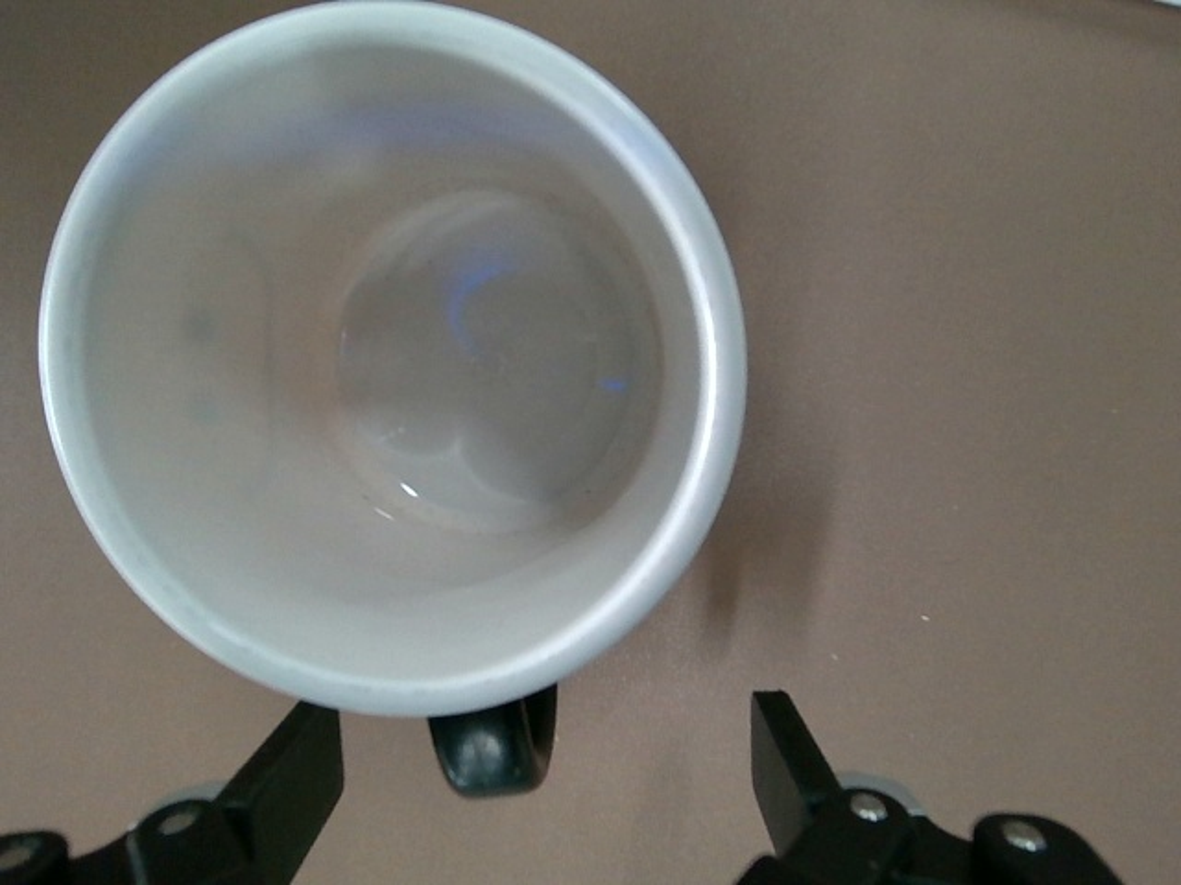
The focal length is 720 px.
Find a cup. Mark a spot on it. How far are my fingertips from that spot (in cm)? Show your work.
Where the fingertips would meet: pixel (547, 705), depth ≈ 16.4 cm
Cup: pixel (395, 351), depth ≈ 17.9 cm
Ahead = object depth − fingertip depth = 17.9 − 16.4 = 1.5 cm
Right of the fingertips ≈ -3.9 cm
Down from the fingertips ≈ -8.3 cm
Total distance = √(ahead² + right² + down²) = √(1.5² + (-3.9)² + (-8.3)²) = 9.3 cm
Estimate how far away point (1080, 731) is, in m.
0.189
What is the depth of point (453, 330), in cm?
17.8
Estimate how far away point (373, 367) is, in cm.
18.0
